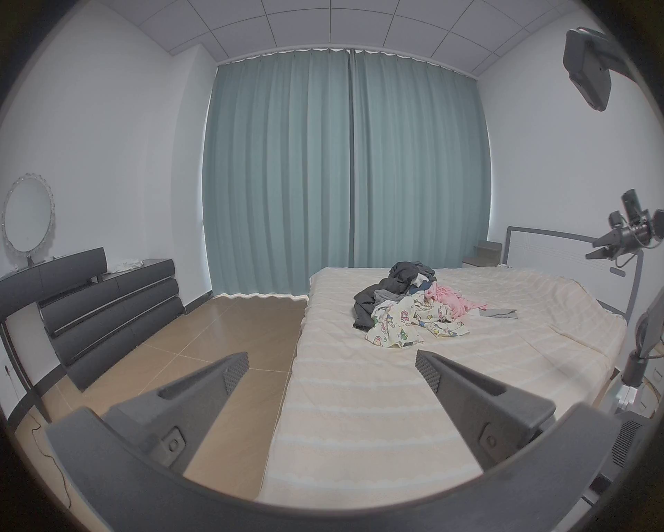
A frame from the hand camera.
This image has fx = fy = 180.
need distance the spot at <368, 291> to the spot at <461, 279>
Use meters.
About 0.935 m apart.
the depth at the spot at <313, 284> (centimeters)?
Approximately 125.2 cm.
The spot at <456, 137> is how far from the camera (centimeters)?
It's about 145.7 cm away.
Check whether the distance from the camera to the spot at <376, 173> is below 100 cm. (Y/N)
N.
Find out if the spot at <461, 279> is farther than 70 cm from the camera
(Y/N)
Y.
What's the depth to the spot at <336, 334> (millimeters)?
Roughly 594 mm.
